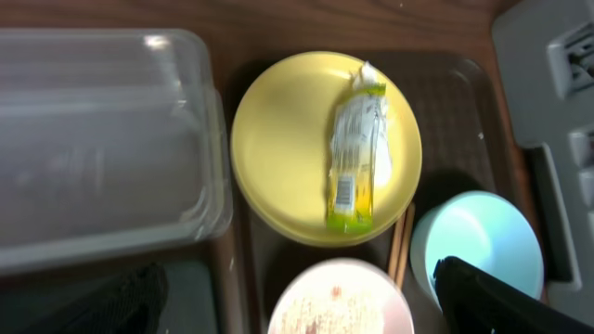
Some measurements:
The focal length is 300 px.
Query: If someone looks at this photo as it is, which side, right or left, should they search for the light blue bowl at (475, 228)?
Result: Right
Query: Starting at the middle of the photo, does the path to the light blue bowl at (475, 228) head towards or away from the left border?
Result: Away from
